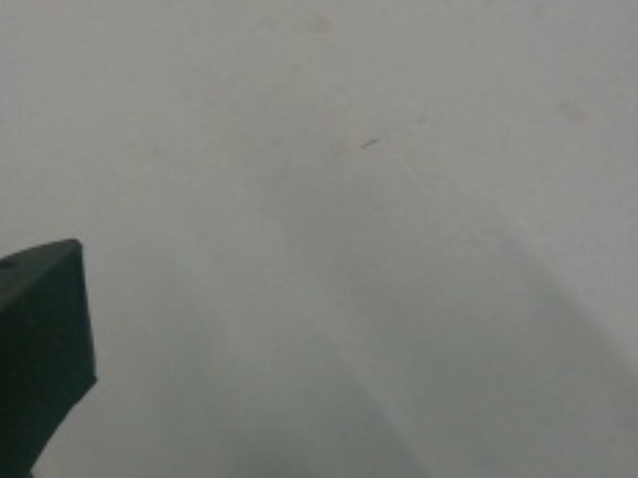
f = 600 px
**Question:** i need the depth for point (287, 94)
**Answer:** 19.3 centimetres

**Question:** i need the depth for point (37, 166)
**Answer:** 17.4 centimetres

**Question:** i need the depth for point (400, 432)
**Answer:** 15.1 centimetres

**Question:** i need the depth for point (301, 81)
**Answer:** 19.7 centimetres

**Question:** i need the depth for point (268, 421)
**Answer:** 15.0 centimetres

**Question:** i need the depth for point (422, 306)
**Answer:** 16.6 centimetres

